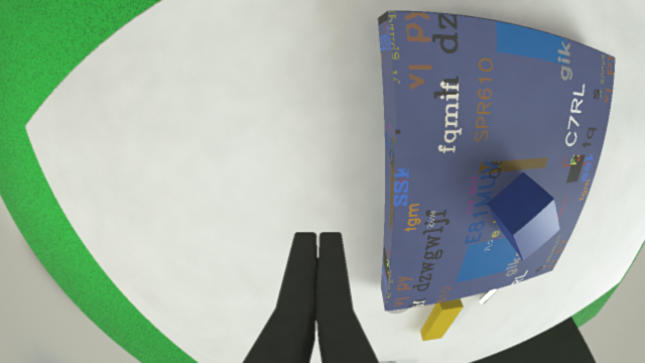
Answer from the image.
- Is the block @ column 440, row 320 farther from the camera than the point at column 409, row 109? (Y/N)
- Y
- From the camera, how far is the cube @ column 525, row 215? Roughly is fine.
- 107 millimeters
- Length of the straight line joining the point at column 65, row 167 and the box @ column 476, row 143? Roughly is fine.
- 347 millimeters
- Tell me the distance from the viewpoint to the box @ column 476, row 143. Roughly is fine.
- 118 millimeters
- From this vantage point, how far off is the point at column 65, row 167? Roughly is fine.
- 163 millimeters
